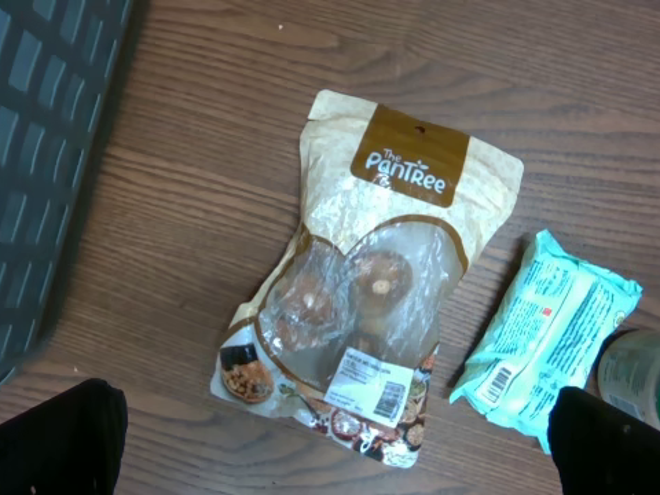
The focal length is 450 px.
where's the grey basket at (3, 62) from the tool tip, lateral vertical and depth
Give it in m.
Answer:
Go 0.140 m left, 0.061 m up and 0.133 m forward.
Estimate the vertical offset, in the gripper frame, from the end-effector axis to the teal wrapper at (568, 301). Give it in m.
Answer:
In the tool frame, the vertical correction needed to align with the teal wrapper at (568, 301) is 0.083 m down.
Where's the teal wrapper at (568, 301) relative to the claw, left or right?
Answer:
Confirmed: right.
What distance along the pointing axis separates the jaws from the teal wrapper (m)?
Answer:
Estimated 0.169 m.
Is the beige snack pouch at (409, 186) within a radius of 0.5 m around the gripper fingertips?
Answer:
yep
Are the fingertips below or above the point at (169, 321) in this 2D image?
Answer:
The fingertips appear below the point at (169, 321) in the 2D image.
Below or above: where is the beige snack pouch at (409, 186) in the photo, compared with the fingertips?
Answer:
The beige snack pouch at (409, 186) appears above the fingertips in the photo.
